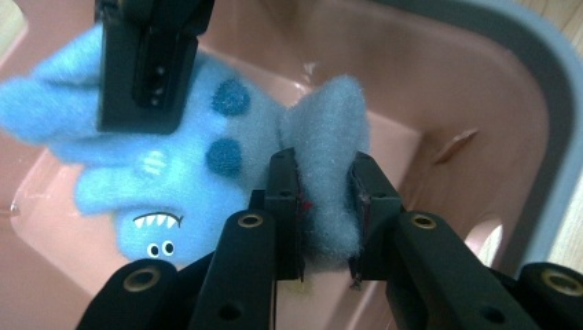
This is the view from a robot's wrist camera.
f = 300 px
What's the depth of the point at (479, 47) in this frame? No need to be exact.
About 10 cm

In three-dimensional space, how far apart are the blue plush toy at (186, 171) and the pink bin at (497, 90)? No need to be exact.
About 12 cm

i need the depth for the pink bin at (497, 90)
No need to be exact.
About 11 cm

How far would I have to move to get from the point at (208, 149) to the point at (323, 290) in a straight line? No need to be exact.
About 9 cm

